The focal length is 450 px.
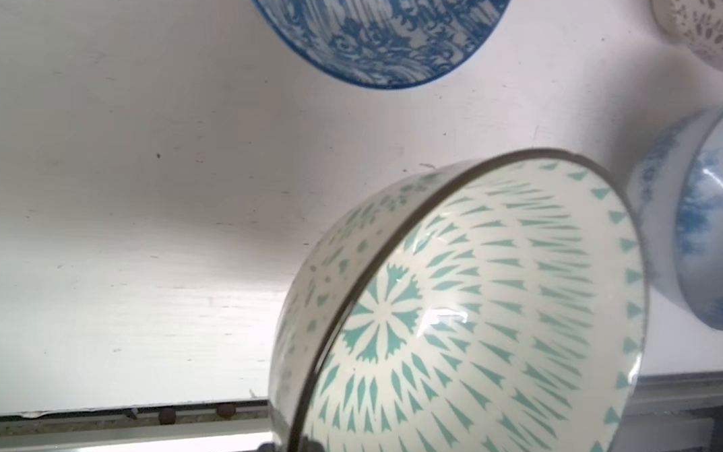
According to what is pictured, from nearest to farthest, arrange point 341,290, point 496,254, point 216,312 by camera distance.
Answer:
point 341,290, point 496,254, point 216,312

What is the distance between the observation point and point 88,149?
17.0cm

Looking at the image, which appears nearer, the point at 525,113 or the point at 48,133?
the point at 48,133

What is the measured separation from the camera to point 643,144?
30.8 centimetres

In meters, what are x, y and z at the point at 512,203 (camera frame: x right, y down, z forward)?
(0.043, -0.007, 0.141)

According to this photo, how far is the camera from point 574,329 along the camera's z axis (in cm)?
15.5

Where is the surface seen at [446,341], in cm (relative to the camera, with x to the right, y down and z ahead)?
(2.9, 3.8, 17.1)

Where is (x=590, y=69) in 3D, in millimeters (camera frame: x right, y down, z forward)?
(128, -85, 279)

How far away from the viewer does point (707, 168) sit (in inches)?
12.23

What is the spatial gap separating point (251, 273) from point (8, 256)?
101 millimetres

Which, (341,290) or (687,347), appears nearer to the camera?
(341,290)

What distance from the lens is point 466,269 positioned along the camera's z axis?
0.16 m

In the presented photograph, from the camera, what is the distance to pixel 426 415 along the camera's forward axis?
6.54 inches

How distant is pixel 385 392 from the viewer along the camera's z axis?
0.540 ft

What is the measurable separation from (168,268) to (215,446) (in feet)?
0.29

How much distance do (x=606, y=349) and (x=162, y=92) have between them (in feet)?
0.60

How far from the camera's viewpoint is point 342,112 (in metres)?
0.22

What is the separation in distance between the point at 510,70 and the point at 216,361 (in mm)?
208

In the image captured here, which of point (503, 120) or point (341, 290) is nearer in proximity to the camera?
point (341, 290)

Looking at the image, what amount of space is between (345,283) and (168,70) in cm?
13.7

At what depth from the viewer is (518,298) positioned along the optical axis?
160mm

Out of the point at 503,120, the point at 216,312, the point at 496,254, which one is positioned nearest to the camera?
the point at 496,254

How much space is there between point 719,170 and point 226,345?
1.015 ft
